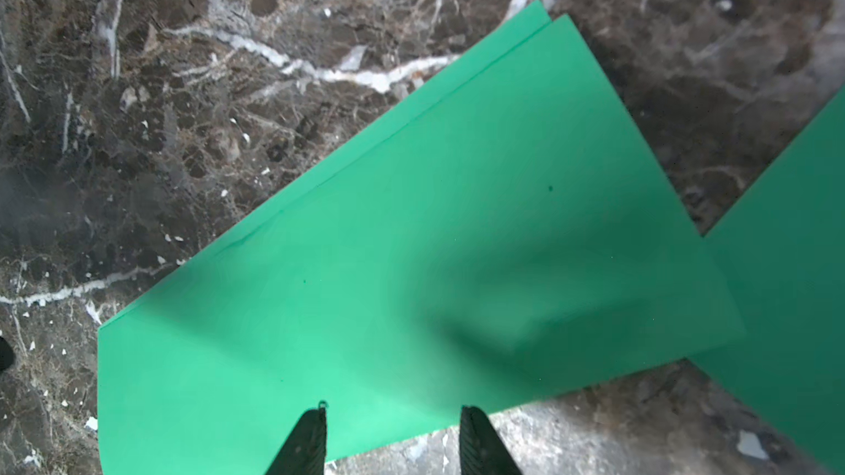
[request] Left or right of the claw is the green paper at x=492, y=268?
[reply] Right
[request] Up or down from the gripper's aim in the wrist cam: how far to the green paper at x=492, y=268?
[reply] Up: 17mm
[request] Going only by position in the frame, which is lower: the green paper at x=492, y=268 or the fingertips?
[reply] The fingertips
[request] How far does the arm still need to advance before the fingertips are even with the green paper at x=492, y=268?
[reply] ~41mm
